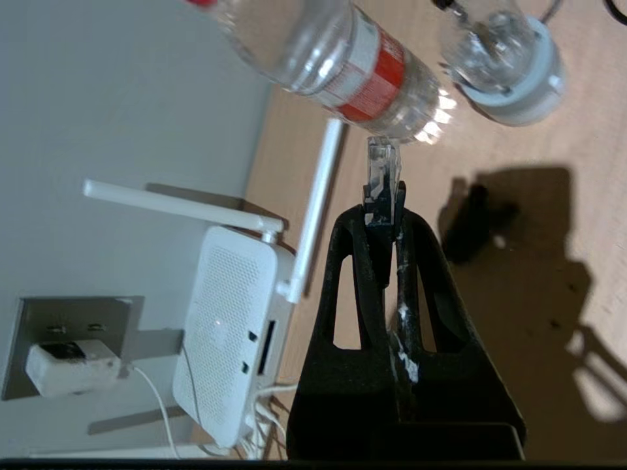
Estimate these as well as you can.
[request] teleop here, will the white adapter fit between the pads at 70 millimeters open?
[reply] yes
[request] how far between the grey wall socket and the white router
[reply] Best guess: 135 millimeters.
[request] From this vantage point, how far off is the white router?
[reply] About 438 millimeters from the camera.
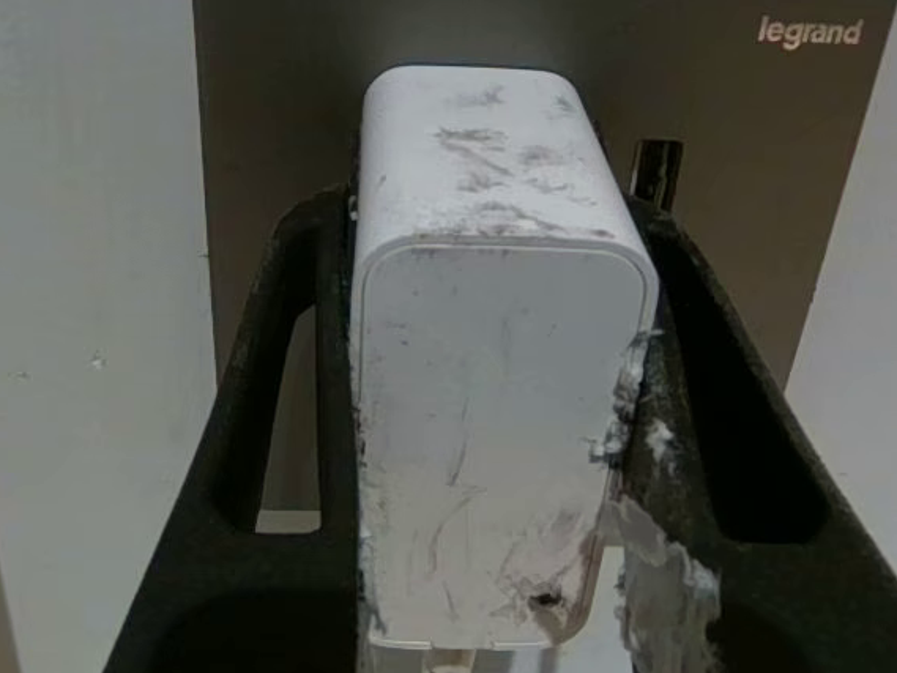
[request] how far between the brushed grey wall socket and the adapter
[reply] Best guess: 61 millimeters.
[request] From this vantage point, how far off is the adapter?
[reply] About 102 millimeters from the camera.
